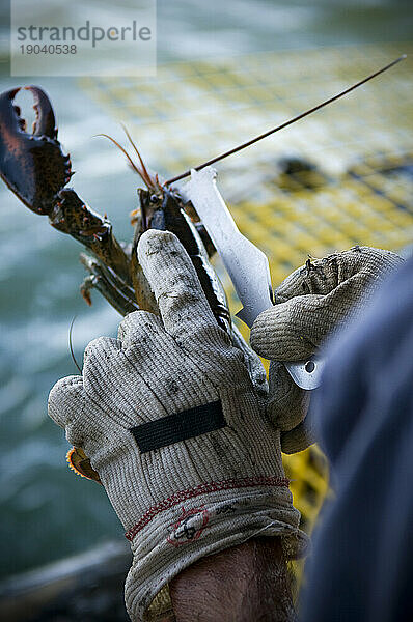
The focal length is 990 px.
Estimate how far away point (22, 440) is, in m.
1.004
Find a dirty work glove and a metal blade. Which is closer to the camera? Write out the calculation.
Dirty work glove: pixel (312, 326), depth ≈ 58.3 cm
Metal blade: pixel (242, 263), depth ≈ 67.6 cm
Compare the depths: 58.3 < 67.6
Answer: dirty work glove
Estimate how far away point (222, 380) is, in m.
0.580
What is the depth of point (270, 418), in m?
0.608
